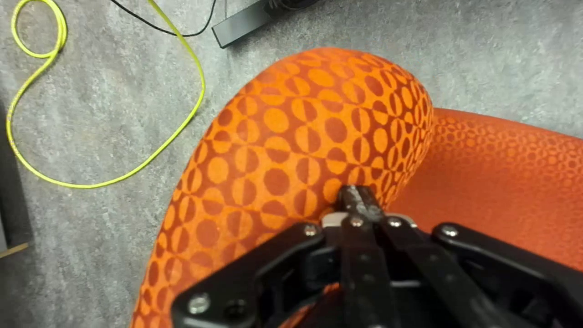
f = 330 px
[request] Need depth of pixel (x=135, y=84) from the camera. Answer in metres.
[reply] 1.155
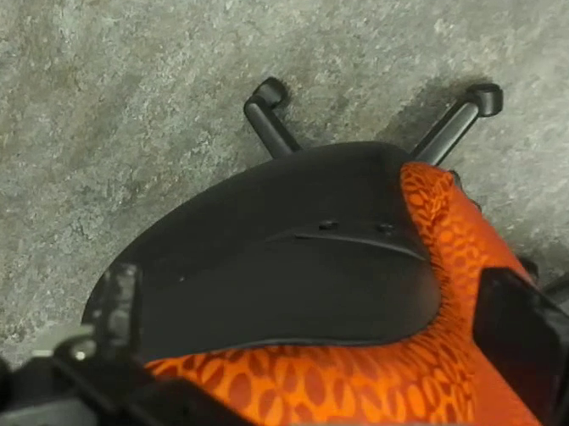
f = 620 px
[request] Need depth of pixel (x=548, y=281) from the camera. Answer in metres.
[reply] 1.127
